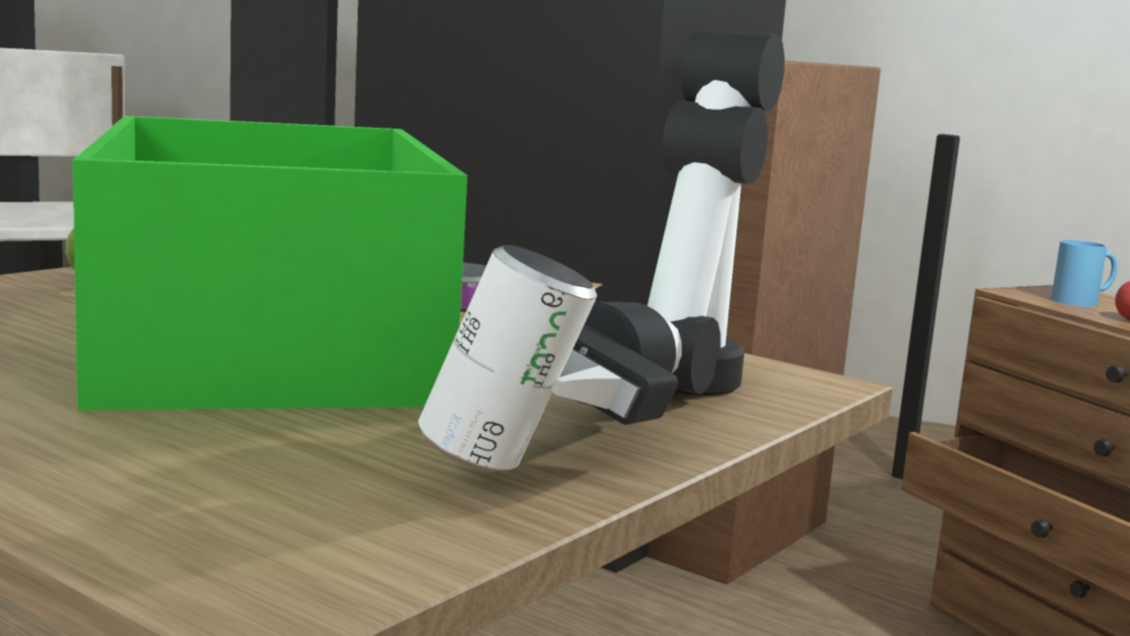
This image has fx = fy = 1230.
For the can at (506, 359) versus the point at (8, 223), closer to the camera is the can at (506, 359).
Depth-wise, the point at (837, 288) exceeds the point at (358, 290) by 1580 millimetres.
Comparing the point at (474, 457) with the point at (779, 375), the object at greater depth is the point at (779, 375).
The camera is separated from the point at (770, 118) by 2111 millimetres.
The camera sees the point at (91, 541) at a depth of 637 millimetres.
Measured point to point, the can at (506, 359) and the point at (474, 457) are 61 millimetres apart.
The Euclidean distance from the point at (8, 223) to the point at (770, 118) measures 1836 millimetres.
